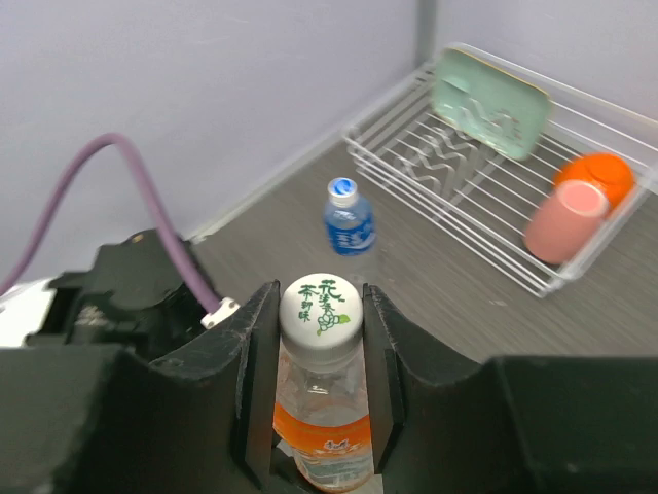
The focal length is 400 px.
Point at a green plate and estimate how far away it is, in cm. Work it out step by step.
Position in the image: (501, 110)
Edges: (436, 80), (540, 131)
Size in pixels = √((540 - 436)² + (131 - 80)²) = 116 px
True size ≈ 20.7 cm
Depth = focal length × true size / size in pixels = 400 × 20.7 / 116 = 71.4 cm
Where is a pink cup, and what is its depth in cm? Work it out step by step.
Position in the image: (570, 216)
Edges: (544, 202), (586, 240)
Size in pixels = √((586 - 544)² + (240 - 202)²) = 57 px
True size ≈ 7.1 cm
Depth = focal length × true size / size in pixels = 400 × 7.1 / 57 = 49.8 cm
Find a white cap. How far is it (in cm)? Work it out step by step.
Position in the image: (321, 311)
Edges: (321, 274), (321, 372)
Size in pixels = 372 - 274 = 98 px
True size ≈ 3.3 cm
Depth = focal length × true size / size in pixels = 400 × 3.3 / 98 = 13.5 cm
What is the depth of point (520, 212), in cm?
64.5
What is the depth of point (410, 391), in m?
0.07
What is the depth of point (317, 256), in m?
0.67
